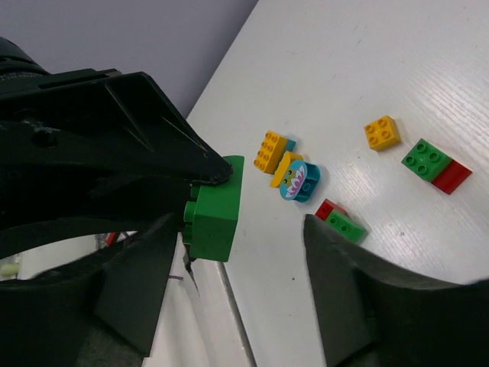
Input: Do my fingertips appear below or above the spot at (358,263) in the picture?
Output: above
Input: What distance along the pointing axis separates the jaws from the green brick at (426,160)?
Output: around 13.0cm
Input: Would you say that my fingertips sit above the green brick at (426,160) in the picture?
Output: no
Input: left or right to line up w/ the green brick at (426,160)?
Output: right
